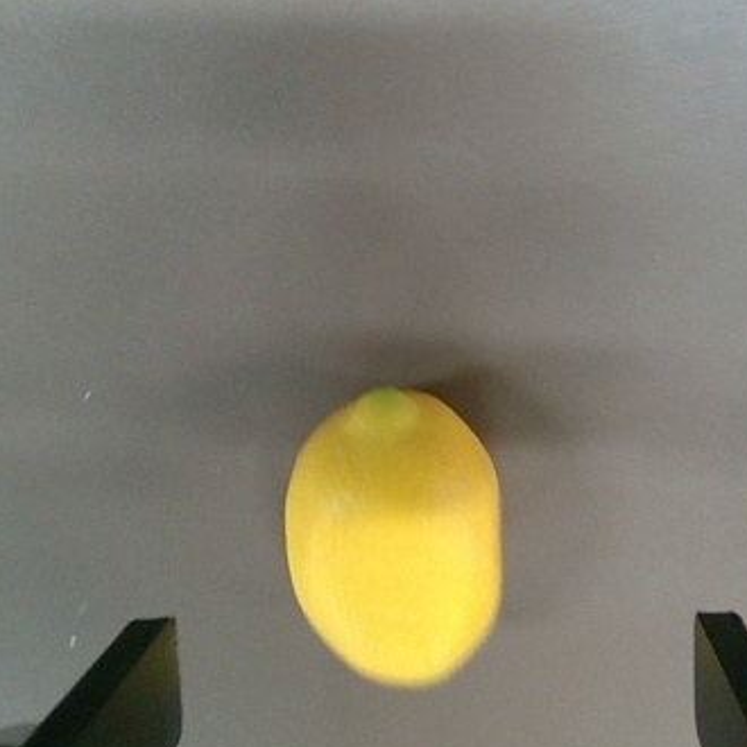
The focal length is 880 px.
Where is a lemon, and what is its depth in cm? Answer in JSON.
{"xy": [390, 521], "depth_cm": 22.6}
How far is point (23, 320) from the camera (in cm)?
27.4
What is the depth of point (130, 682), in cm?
12.9
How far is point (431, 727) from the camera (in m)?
0.31
